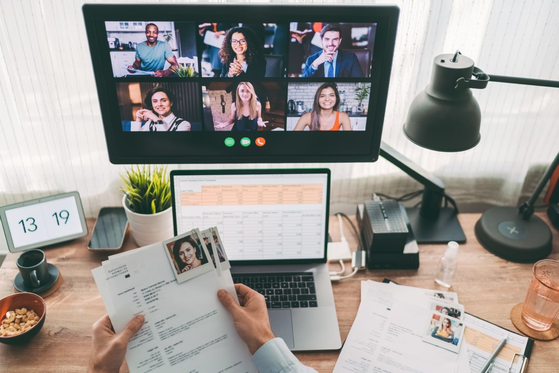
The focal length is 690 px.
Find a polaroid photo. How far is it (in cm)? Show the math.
Pixel: (187, 256)
Edges: (180, 235), (195, 276)
Apparent size = sqrt((195 - 180)^2 + (276 - 235)^2) = 44 px
Actual size ≈ 7.3 cm
Depth = focal length * actual size / apparent size = 690 * 7.3 / 44 = 114.5 cm
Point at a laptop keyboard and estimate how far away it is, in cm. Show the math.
Pixel: (282, 288)
Edges: (233, 278), (315, 295)
Apparent size = sqrt((315 - 233)^2 + (295 - 278)^2) = 84 px
Actual size ≈ 15.9 cm
Depth = focal length * actual size / apparent size = 690 * 15.9 / 84 = 130.6 cm
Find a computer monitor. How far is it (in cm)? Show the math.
Pixel: (241, 82)
Edges: (96, 82), (387, 82)
Apparent size = 387 - 96 = 291 px
Actual size ≈ 48.3 cm
Depth = focal length * actual size / apparent size = 690 * 48.3 / 291 = 114.5 cm
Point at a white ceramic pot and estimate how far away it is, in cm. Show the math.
Pixel: (150, 225)
Edges: (126, 216), (174, 232)
Apparent size = sqrt((174 - 126)^2 + (232 - 216)^2) = 51 px
Actual size ≈ 10.0 cm
Depth = focal length * actual size / apparent size = 690 * 10.0 / 51 = 135.3 cm
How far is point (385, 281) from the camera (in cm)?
135.8
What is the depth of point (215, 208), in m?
1.32
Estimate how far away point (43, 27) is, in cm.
129.1
